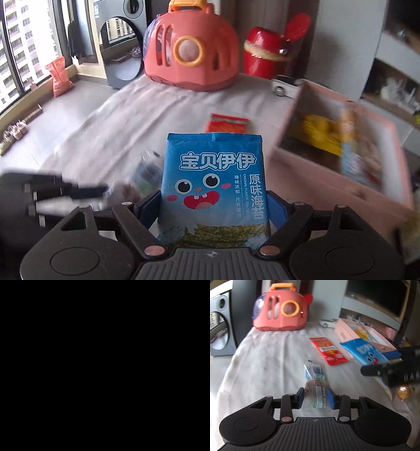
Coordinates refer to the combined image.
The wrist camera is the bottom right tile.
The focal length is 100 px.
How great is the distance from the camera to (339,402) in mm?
99

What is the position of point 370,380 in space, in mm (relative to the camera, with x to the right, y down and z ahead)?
(138, 35, 217)

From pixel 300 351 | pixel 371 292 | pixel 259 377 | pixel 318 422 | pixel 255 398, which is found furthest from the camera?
pixel 371 292

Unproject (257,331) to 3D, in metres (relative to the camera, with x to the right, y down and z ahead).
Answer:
(-0.215, -0.133, 0.304)

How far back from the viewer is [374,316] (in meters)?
1.410

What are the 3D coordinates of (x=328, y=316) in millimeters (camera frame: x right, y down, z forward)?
(196, -761, 1348)

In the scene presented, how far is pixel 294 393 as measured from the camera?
162 mm

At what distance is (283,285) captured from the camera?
0.244 metres

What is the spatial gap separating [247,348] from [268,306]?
15.2 cm

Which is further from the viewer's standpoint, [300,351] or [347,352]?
[347,352]

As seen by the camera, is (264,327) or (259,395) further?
(264,327)

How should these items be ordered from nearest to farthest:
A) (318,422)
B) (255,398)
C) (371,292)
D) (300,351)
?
1. (318,422)
2. (255,398)
3. (300,351)
4. (371,292)

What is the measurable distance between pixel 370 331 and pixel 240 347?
1.809 feet

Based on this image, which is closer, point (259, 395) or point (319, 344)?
point (259, 395)

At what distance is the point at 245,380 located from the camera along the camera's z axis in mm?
156

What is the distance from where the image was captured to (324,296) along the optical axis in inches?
44.17

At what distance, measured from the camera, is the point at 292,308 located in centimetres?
27.6

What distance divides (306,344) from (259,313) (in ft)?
0.671

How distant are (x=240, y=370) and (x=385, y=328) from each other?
2695 millimetres

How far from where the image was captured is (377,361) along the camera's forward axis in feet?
0.480

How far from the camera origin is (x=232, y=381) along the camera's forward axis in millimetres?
145

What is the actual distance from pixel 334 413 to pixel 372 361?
0.106 metres

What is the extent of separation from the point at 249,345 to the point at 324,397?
25.5cm
